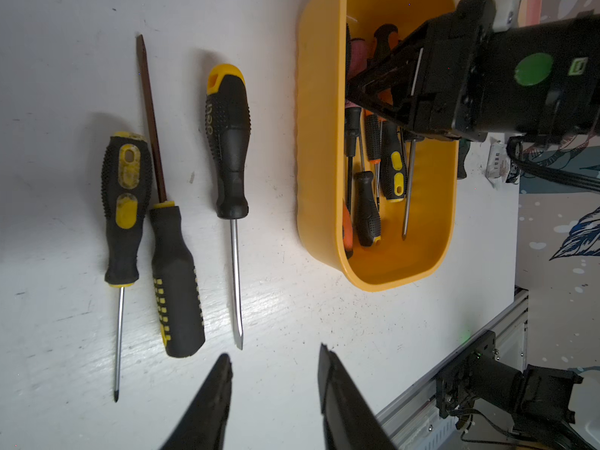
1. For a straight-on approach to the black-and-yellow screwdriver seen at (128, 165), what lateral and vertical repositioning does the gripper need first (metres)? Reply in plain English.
To face the black-and-yellow screwdriver seen at (128, 165) head-on, the hand should translate 0.080 m left and 0.051 m up.
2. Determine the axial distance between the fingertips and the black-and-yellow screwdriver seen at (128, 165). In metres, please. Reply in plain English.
Projected onto the approach axis, the distance from the fingertips to the black-and-yellow screwdriver seen at (128, 165) comes to 0.073 m.
